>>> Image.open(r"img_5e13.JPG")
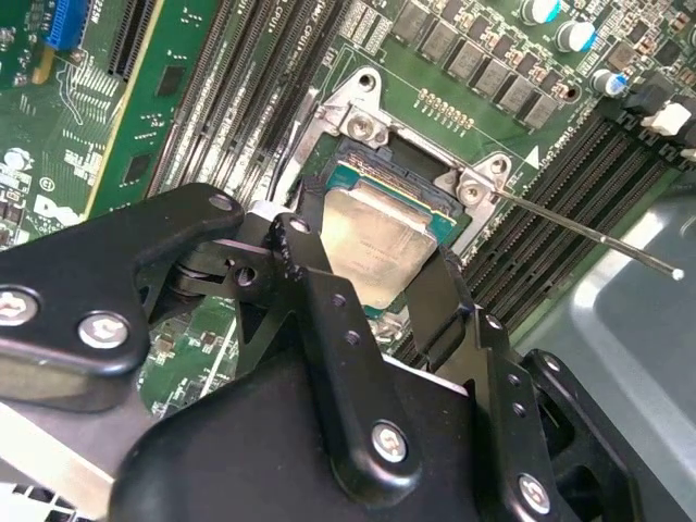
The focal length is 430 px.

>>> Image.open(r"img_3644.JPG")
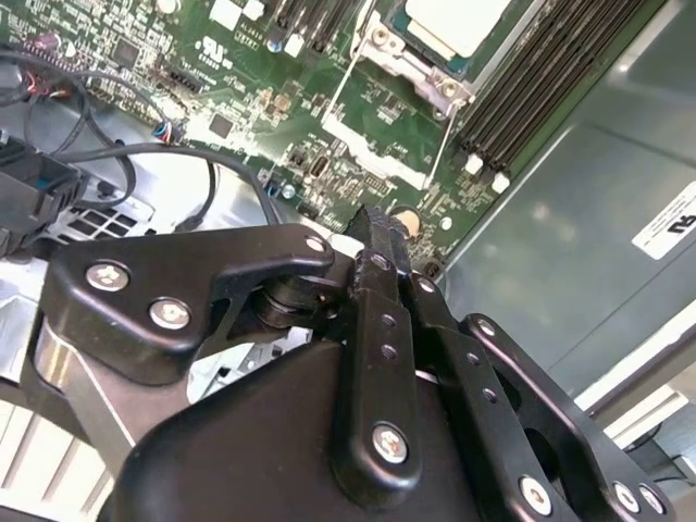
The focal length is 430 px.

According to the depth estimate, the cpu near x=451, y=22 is 0.214 m from the camera.
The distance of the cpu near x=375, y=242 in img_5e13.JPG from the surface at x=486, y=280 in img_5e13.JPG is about 0.060 m.
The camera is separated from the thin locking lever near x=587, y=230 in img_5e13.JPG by 0.114 m.
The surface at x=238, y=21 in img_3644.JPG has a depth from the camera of 0.219 m.
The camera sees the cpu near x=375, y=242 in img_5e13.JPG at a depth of 0.144 m.
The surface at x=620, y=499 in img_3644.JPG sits 0.078 m from the camera.
